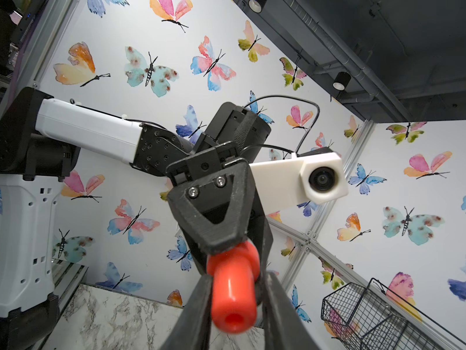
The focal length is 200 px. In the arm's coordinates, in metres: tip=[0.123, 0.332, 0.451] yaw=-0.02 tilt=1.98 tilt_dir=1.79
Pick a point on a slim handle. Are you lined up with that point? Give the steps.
Slim handle: pixel (233, 300)
Spot straight below the gripper: (234, 285)
Offset right in the picture ≈ -0.004 m
Offset up in the picture ≈ -0.024 m
Picture right, in the arm's axes = (cos(yaw), sin(yaw)) = (cos(-0.02), sin(-0.02)) = (1.000, -0.020)
Picture up, in the arm's axes = (-sin(yaw), cos(yaw)) = (0.020, 1.000)
Move = offset right × picture right + offset up × picture up = -0.004 × (1.000, -0.020) + (-0.024) × (0.020, 1.000) = (-0.004, -0.024) m
Goal = tip + move = (0.123, 0.332) + (-0.004, -0.024) = (0.119, 0.308) m
Length of the move = √((-0.004)² + (-0.024)²) = 0.024 m
Lined up (within 0.02 m)? 0.024 ≥ 0.02, so no
